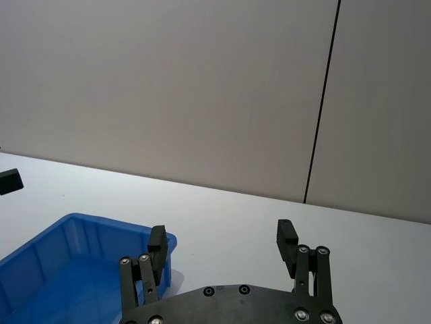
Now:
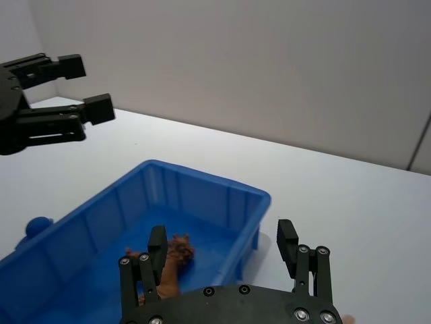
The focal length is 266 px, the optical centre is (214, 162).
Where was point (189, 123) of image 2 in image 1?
[119, 171]
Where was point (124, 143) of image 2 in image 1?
[51, 196]
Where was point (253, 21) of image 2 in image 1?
[168, 86]
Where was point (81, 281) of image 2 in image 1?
out of view
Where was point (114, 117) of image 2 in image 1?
[22, 186]
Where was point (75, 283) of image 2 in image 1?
out of view
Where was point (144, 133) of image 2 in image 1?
[73, 184]
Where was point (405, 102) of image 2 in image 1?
[291, 149]
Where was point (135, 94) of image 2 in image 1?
[65, 146]
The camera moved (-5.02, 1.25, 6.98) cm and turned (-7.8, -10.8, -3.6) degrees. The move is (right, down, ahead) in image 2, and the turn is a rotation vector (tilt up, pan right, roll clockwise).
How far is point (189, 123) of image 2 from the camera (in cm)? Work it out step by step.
Match in image 1: (119, 171)
Lens distortion: small
With the camera's turn undone = (119, 171) rotated by (7.8, 10.8, 3.6) degrees = (173, 131)
Disparity in x = 173 − 189 = -16 px
Pixels from centre = 173 − 214 = -41 px
Depth = (focal length × move right − pixels from centre × move ahead) / disparity = (266 × (-5.02) − (-41) × 6.98) / (-16) = (-1335.32 − (-286.18)) / (-16) = -1049.14 / (-16) = 65.6 cm
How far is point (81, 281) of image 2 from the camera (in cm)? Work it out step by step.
Match in image 1: out of view, so can't triangulate
Estimated depth ≈ 28.7 cm
